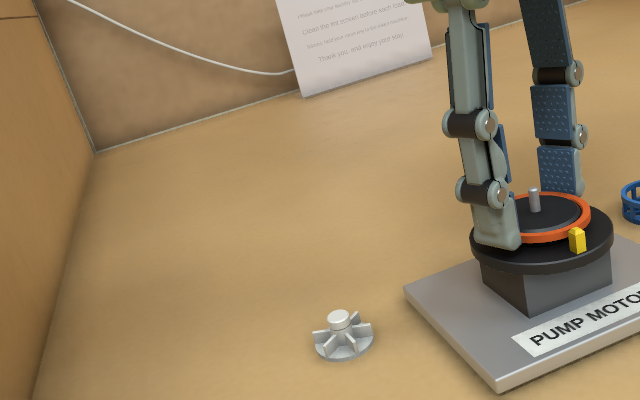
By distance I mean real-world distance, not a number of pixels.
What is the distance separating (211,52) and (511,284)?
94.7cm

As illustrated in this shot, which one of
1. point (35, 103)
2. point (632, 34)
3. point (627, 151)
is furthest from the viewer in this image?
point (632, 34)

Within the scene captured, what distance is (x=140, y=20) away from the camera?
112.7cm

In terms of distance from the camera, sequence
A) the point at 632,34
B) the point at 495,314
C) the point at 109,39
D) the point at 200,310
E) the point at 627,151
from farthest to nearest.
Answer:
1. the point at 109,39
2. the point at 632,34
3. the point at 627,151
4. the point at 200,310
5. the point at 495,314

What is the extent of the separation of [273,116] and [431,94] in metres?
0.294

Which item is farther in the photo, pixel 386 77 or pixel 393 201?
pixel 386 77

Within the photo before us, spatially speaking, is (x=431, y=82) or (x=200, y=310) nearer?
(x=200, y=310)

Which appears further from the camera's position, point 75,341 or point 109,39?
point 109,39

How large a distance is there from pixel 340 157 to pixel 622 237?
408 mm

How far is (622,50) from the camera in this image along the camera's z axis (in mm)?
905

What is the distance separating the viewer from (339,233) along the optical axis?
55.9 centimetres

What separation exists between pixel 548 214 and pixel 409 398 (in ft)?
0.448

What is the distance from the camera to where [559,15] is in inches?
13.27

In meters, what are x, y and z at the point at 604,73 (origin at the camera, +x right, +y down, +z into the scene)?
(0.390, -0.173, 0.819)

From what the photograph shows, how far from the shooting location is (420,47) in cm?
119.2

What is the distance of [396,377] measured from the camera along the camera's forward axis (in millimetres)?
356

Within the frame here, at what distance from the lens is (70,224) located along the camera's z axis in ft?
2.482

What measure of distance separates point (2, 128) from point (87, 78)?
56.1cm

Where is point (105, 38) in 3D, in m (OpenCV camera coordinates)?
(-0.401, -0.302, 1.119)

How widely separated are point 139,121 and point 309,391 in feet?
3.047

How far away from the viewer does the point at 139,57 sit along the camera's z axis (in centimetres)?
114.6

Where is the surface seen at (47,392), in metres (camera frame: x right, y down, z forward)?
(-0.198, 0.140, 0.434)

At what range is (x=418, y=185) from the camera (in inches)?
24.34
